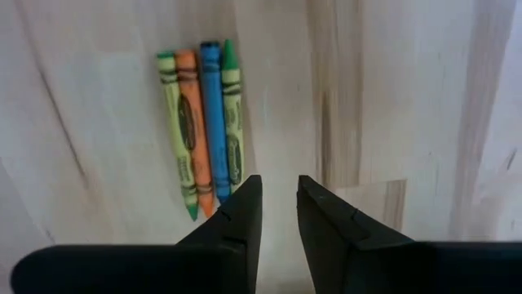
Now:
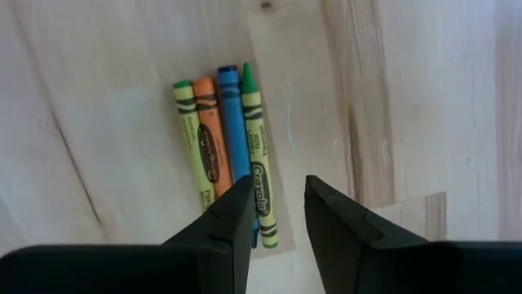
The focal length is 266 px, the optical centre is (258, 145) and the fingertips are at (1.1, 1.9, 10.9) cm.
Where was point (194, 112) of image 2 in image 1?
[175, 83]
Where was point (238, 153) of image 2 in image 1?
[214, 125]
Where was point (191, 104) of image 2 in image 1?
[173, 75]
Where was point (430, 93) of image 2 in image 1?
[401, 87]
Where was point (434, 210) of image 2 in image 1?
[394, 195]
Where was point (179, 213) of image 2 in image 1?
[158, 177]
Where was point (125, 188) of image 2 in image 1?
[109, 148]
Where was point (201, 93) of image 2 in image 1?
[182, 65]
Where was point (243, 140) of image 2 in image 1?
[220, 113]
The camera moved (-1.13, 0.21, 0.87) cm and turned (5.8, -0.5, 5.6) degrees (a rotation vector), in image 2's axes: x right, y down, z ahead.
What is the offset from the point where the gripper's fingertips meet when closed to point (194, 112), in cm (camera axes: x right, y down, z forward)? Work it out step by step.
In image 1: (175, 83)
Lens distortion: small
Corrected for the turn = (175, 83) rotated by (-5.8, 0.5, -5.6) degrees = (175, 119)
Shift in x = 175 − 194 = -19 px
Pixels from centre = 175 − 258 = -83 px
Depth = (focal length × move right − pixels from centre × move ahead) ÷ shift = (266 × (-1.13) − (-83) × 0.87) ÷ (-19) = (-300.58 − (-72.21)) ÷ (-19) = -228.37 ÷ (-19) = 12.0 cm
Right of the camera = (x − centre x) × depth ÷ focal length = (194 − 258) × 12.0 ÷ 266 = -2.9 cm
Down from the camera = (y − centre y) × depth ÷ focal length = (112 − 145) × 12.0 ÷ 266 = -1.5 cm
Offset = (right, down, depth) − fingertips = (-2.9, -1.5, 12.0) − (1.1, 1.9, 10.9) = (-4.0, -3.4, 1.1) cm
Would the fingertips close on that exact spot? no
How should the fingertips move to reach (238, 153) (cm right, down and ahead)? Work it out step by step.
In image 1: (214, 125)
Lens distortion: small
Corrected for the turn = (214, 125) rotated by (-5.8, 0.5, -5.6) degrees = (216, 156)
Shift in x = 216 − 238 = -22 px
Pixels from centre = 216 − 258 = -42 px
Depth = (focal length × move right − pixels from centre × move ahead) ÷ shift = (266 × (-1.13) − (-42) × 0.87) ÷ (-22) = (-300.58 − (-36.54)) ÷ (-22) = -264.04 ÷ (-22) = 12.0 cm
Right of the camera = (x − centre x) × depth ÷ focal length = (238 − 258) × 12.0 ÷ 266 = -0.9 cm
Down from the camera = (y − centre y) × depth ÷ focal length = (153 − 145) × 12.0 ÷ 266 = 0.4 cm
Offset = (right, down, depth) − fingertips = (-0.9, 0.4, 12.0) − (1.1, 1.9, 10.9) = (-2.0, -1.5, 1.1) cm
Would the fingertips close on that exact spot? no
